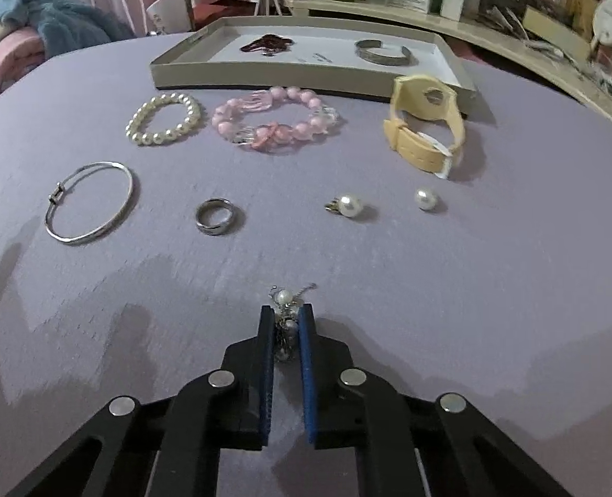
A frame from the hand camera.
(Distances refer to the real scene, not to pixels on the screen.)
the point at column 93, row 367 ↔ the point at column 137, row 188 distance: 0.113 m
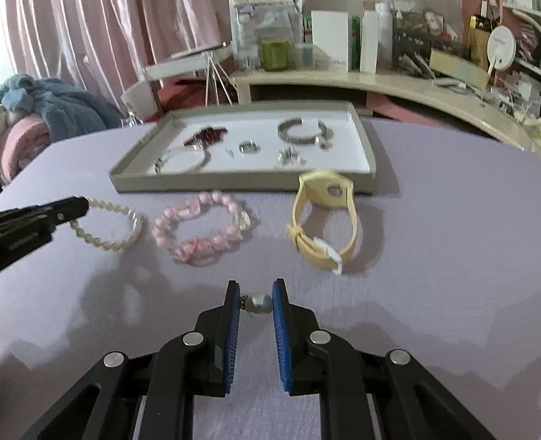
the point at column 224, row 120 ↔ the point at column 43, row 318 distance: 0.368 m
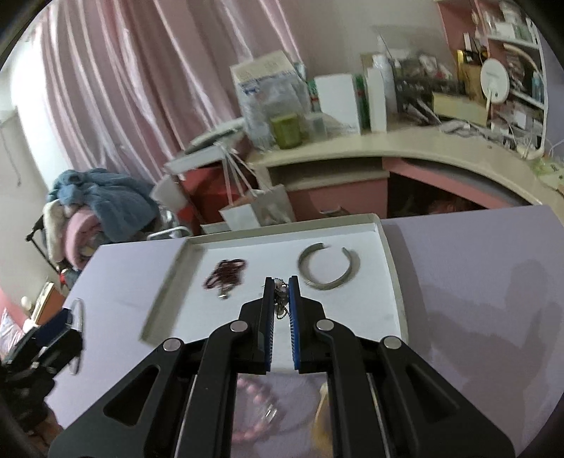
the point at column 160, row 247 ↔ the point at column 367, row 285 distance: 0.382 m
